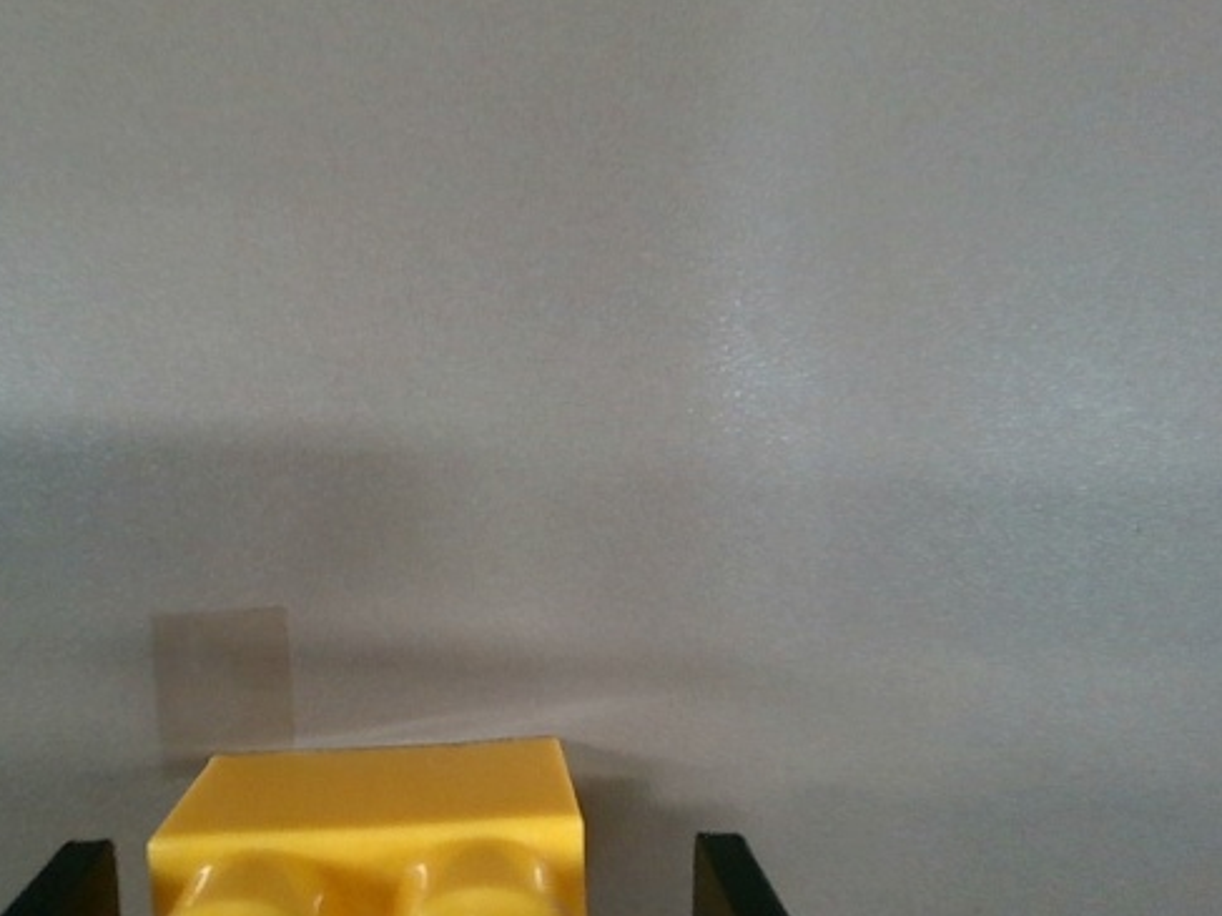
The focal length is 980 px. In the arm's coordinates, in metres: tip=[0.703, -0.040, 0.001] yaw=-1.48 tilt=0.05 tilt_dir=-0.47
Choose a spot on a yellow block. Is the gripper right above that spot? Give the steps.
Yellow block: at (345, 892)
Where the gripper would land: (411, 855)
Error right in the image ≈ -0.008 m
Error up in the image ≈ 0.005 m (measured in the arm's xy plane; from this camera angle, the point appears below the landing spot)
Image right, in the arm's axes = (cos(yaw), sin(yaw)) = (cos(-1.48), sin(-1.48)) = (0.091, -0.996)
Image up, in the arm's axes = (-sin(yaw), cos(yaw)) = (0.996, 0.091)
Move = error right × image right + error up × image up = -0.008 × (0.091, -0.996) + 0.005 × (0.996, 0.091) = (0.004, 0.008) m
New position = tip + move = (0.703, -0.040) + (0.004, 0.008) = (0.707, -0.032) m
Length of the move = √(0.004² + 0.008²) = 0.009 m
Lined up (within 0.02 m)? 0.009 < 0.02, so yes
